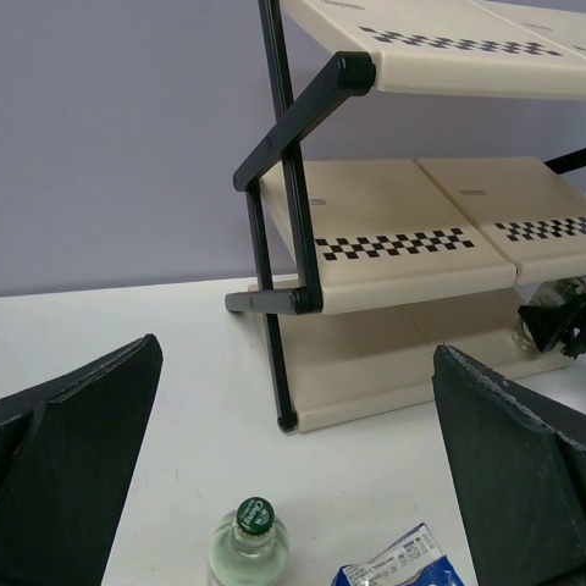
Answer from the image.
| the cap physical width (millimeters) | 26 |
| the bottle near (x=249, y=543) depth (from camera) (millimeters) | 335 |
